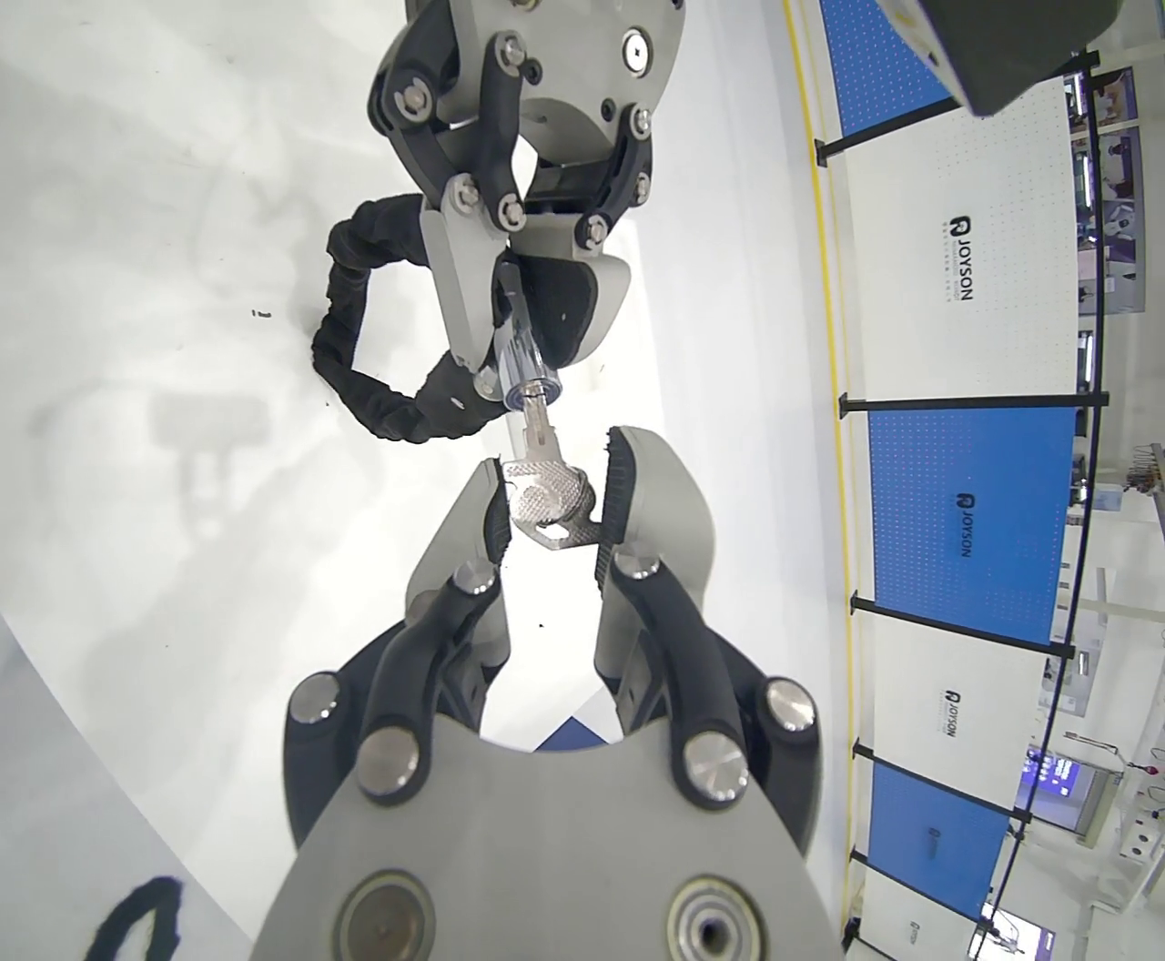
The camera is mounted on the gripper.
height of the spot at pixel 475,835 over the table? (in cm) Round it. 35
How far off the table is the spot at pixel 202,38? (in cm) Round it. 0
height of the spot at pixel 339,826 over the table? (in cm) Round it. 34
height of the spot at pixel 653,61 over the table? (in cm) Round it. 31
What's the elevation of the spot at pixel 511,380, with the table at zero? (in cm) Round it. 28
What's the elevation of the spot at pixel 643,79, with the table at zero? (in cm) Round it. 31
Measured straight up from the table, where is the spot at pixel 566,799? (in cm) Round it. 35
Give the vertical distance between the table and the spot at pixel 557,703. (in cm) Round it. 0
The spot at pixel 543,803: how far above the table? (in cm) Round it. 35
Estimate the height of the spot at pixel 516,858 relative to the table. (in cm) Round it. 35
